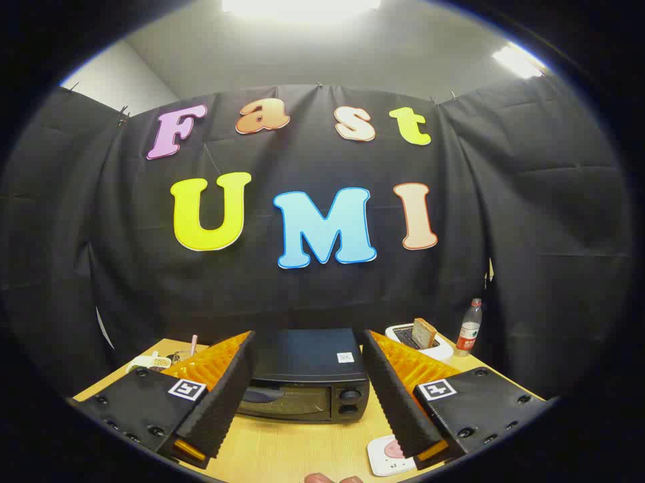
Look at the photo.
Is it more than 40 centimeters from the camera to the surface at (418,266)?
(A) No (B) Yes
B
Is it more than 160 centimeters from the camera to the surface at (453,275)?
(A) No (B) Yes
A
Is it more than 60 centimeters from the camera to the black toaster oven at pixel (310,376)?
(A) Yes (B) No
B
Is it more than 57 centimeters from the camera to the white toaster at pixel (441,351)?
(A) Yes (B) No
B
